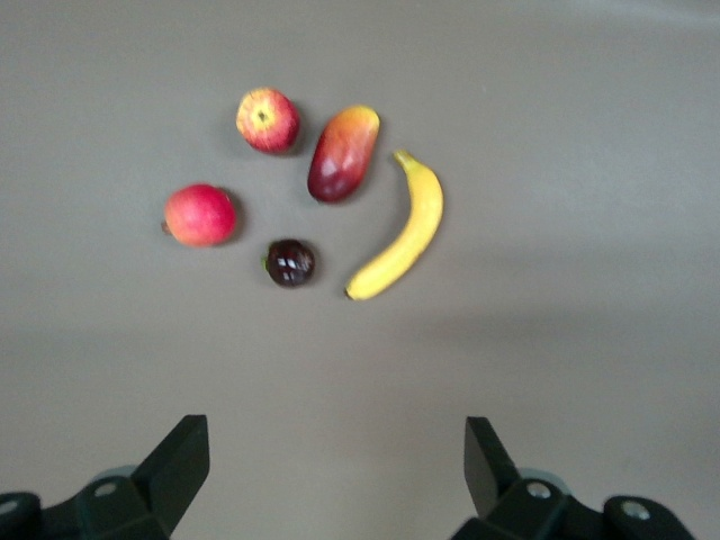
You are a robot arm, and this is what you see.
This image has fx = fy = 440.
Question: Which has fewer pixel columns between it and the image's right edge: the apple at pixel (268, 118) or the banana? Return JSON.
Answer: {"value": "the banana"}

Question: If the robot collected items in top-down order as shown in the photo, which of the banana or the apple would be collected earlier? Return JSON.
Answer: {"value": "the apple"}

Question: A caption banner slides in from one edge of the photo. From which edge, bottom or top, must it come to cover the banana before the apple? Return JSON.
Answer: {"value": "bottom"}

